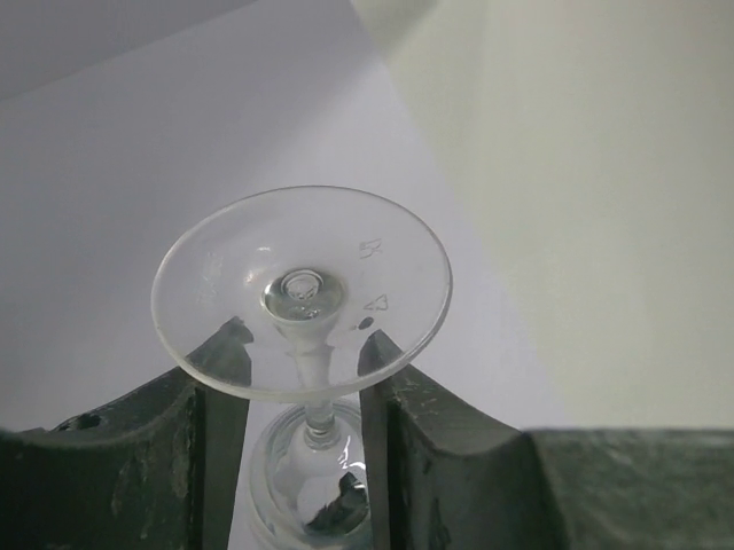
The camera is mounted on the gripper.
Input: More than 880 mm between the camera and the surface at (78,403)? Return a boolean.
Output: false
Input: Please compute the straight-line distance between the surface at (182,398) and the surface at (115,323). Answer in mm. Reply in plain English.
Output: My estimate is 607 mm.
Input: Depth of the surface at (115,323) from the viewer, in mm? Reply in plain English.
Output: Estimated at 618 mm.
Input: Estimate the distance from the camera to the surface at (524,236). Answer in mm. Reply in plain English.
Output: About 827 mm.
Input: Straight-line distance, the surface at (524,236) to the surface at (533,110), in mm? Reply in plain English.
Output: Close to 223 mm.
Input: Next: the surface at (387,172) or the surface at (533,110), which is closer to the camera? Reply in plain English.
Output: I'd say the surface at (387,172).
